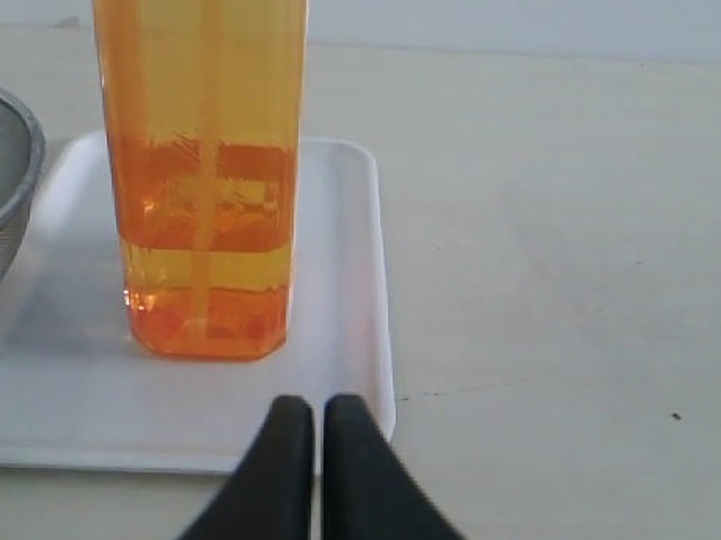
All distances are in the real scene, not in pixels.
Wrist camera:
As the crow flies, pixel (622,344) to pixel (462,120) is 23.7 centimetres.
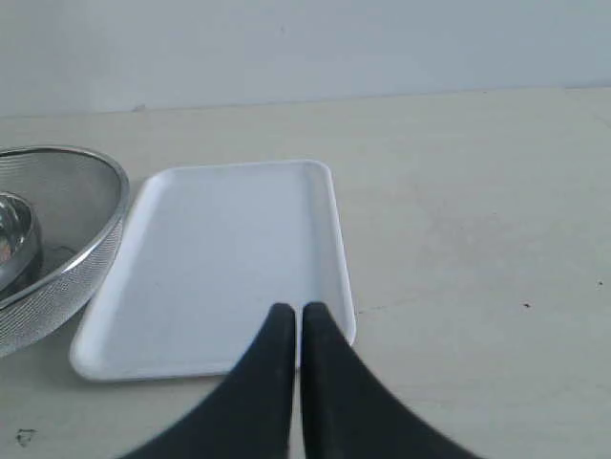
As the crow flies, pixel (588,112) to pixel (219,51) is 47.3 centimetres.
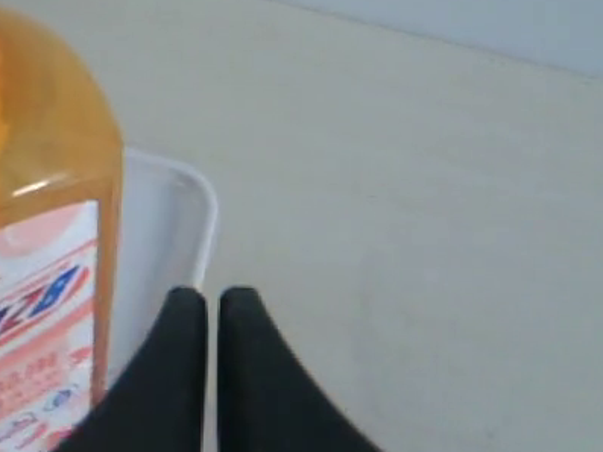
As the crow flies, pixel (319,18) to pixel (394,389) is 28.3 centimetres.
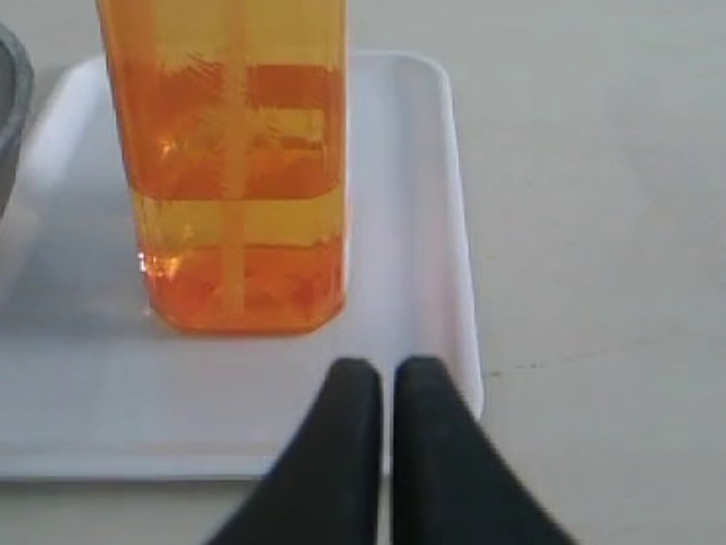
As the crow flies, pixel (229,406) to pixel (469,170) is 16.7 centimetres.
